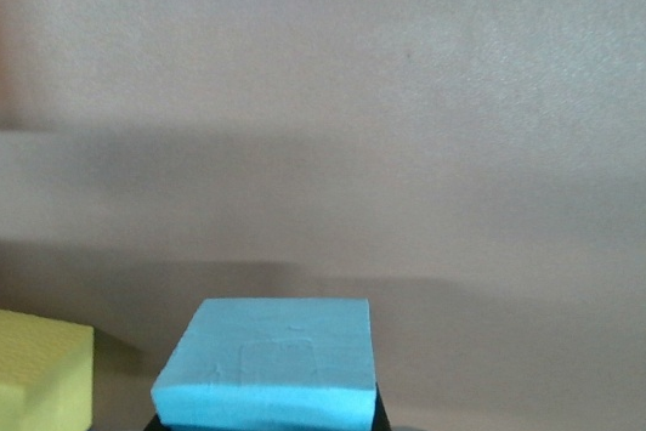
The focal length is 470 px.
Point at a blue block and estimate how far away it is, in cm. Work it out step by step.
Pixel: (262, 392)
Edges: (157, 407), (374, 407)
Size in the image = 374 - 157 = 217 px
Physical size ≈ 5.6 cm
Distance from the camera = focal length · physical size / size in the image = 470 · 5.6 / 217 = 12.1 cm
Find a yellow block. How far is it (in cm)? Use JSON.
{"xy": [4, 386], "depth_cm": 19.9}
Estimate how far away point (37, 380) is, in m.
0.208
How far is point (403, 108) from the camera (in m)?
0.214
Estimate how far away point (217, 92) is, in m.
0.219
